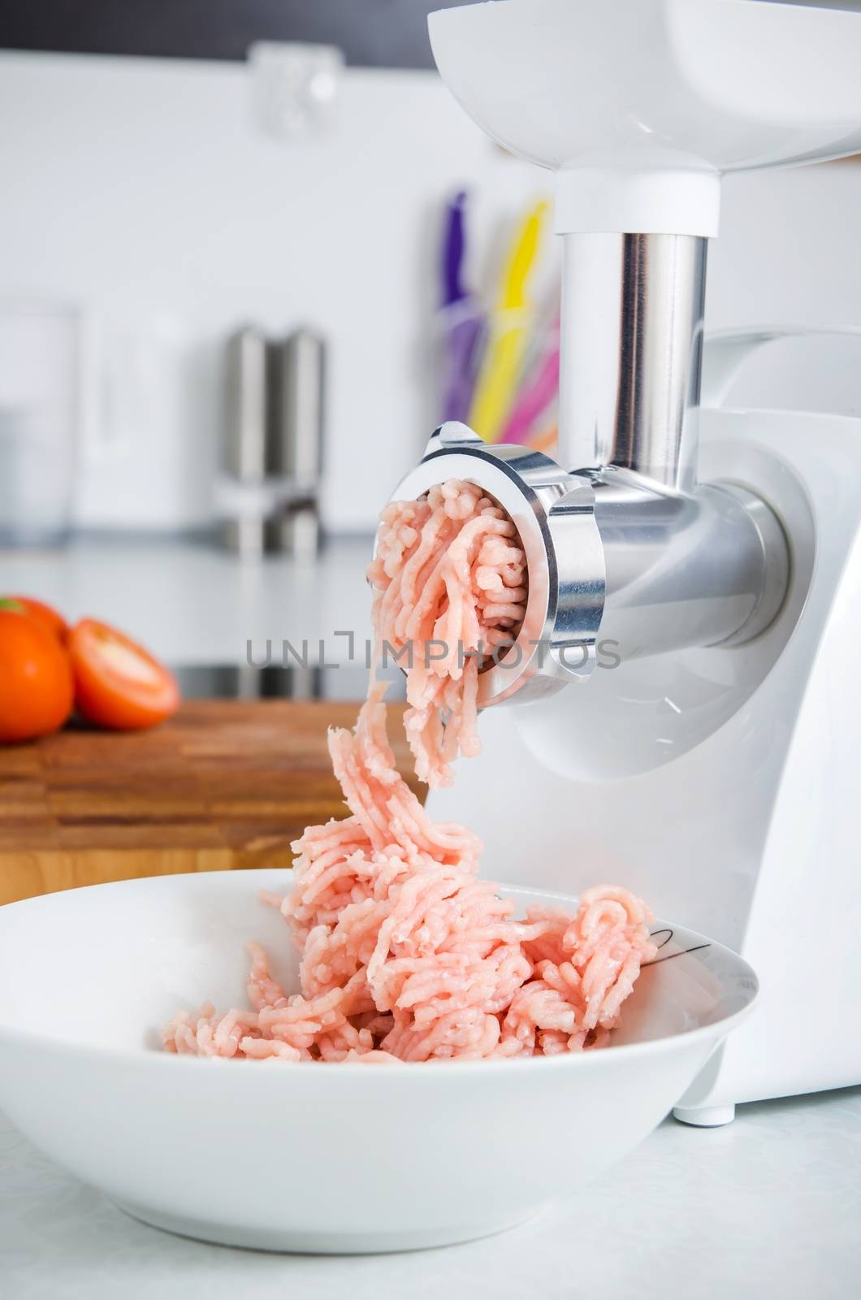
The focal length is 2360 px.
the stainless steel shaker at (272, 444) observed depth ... 2.1m
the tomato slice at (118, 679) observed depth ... 1.2m
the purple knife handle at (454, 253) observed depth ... 2.1m
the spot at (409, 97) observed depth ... 2.1m
